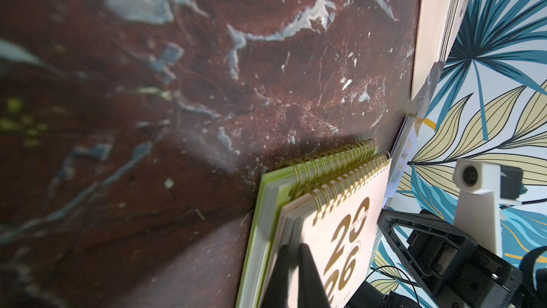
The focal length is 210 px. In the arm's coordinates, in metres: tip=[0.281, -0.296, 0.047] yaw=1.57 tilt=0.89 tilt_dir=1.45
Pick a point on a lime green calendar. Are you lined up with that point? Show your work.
Lime green calendar: pixel (254, 255)
Going straight down, the gripper lands at: (294, 252)
Offset right in the image ≈ -0.009 m
Offset up in the image ≈ -0.010 m
Image right, in the arm's axes = (cos(yaw), sin(yaw)) = (cos(1.57), sin(1.57)) = (0.001, 1.000)
Image up, in the arm's axes = (-sin(yaw), cos(yaw)) = (-1.000, 0.001)
Move = offset right × image right + offset up × image up = -0.009 × (0.001, 1.000) + (-0.010) × (-1.000, 0.001) = (0.010, -0.009) m
Goal = tip + move = (0.281, -0.296) + (0.010, -0.009) = (0.291, -0.305) m
Length of the move = √(0.010² + (-0.009)²) = 0.013 m
Lined up (within 0.02 m)? 0.013 < 0.02, so yes
